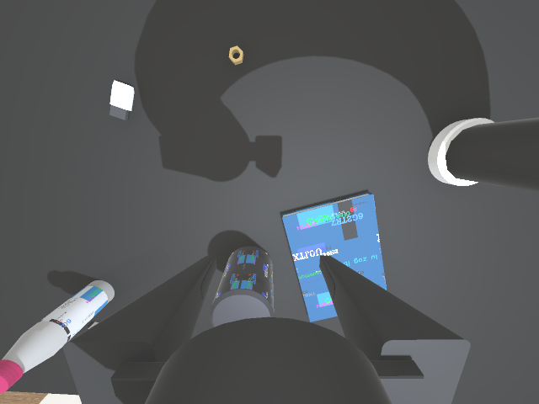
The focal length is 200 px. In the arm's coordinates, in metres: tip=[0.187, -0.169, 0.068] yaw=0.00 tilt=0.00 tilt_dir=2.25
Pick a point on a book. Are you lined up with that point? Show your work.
Book: pixel (338, 238)
Where the gripper would land: (268, 205)
Gap right in the image ~ 0.107 m
Gap up in the image ~ -0.050 m
Image right, in the arm's axes = (cos(yaw), sin(yaw)) = (cos(0.00), sin(0.00)) = (1.000, 0.000)
Image up, in the arm's axes = (-sin(yaw), cos(yaw)) = (0.000, 1.000)
Move = gap right * image right + gap up * image up = 0.107 * (1.000, 0.000) + (-0.050) * (0.000, 1.000) = (0.107, -0.050) m
New position = tip + move = (0.187, -0.169) + (0.107, -0.050) = (0.294, -0.219) m
Distance to move = sqrt(0.107**2 + (-0.050)**2) = 0.118 m
Lined up (within 0.02 m)? 0.118 >= 0.02, so no
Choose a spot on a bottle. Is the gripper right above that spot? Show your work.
Bottle: pixel (53, 332)
Where the gripper would land: (268, 205)
Gap right in the image ~ -0.272 m
Gap up in the image ~ -0.140 m
Image right, in the arm's axes = (cos(yaw), sin(yaw)) = (cos(0.00), sin(0.00)) = (1.000, 0.000)
Image up, in the arm's axes = (-sin(yaw), cos(yaw)) = (0.000, 1.000)
Move = gap right * image right + gap up * image up = -0.272 * (1.000, 0.000) + (-0.140) * (0.000, 1.000) = (-0.272, -0.140) m
New position = tip + move = (0.187, -0.169) + (-0.272, -0.140) = (-0.085, -0.309) m
Distance to move = sqrt((-0.272)**2 + (-0.140)**2) = 0.306 m
Lined up (within 0.02 m)? 0.306 >= 0.02, so no
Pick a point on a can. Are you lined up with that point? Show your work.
Can: pixel (244, 287)
Where the gripper would land: (268, 205)
Gap right in the image ~ -0.027 m
Gap up in the image ~ -0.067 m
Image right, in the arm's axes = (cos(yaw), sin(yaw)) = (cos(0.00), sin(0.00)) = (1.000, 0.000)
Image up, in the arm's axes = (-sin(yaw), cos(yaw)) = (0.000, 1.000)
Move = gap right * image right + gap up * image up = -0.027 * (1.000, 0.000) + (-0.067) * (0.000, 1.000) = (-0.027, -0.067) m
New position = tip + move = (0.187, -0.169) + (-0.027, -0.067) = (0.160, -0.236) m
Distance to move = sqrt((-0.027)**2 + (-0.067)**2) = 0.072 m
Lined up (within 0.02 m)? 0.072 >= 0.02, so no
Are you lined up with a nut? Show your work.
Nut: pixel (236, 50)
Where the gripper would land: (268, 205)
Gap right in the image ~ -0.040 m
Gap up in the image ~ 0.203 m
Image right, in the arm's axes = (cos(yaw), sin(yaw)) = (cos(0.00), sin(0.00)) = (1.000, 0.000)
Image up, in the arm's axes = (-sin(yaw), cos(yaw)) = (0.000, 1.000)
Move = gap right * image right + gap up * image up = -0.040 * (1.000, 0.000) + 0.203 * (0.000, 1.000) = (-0.040, 0.203) m
New position = tip + move = (0.187, -0.169) + (-0.040, 0.203) = (0.147, 0.034) m
Distance to move = sqrt((-0.040)**2 + 0.203**2) = 0.207 m
Lined up (within 0.02 m)? 0.207 >= 0.02, so no
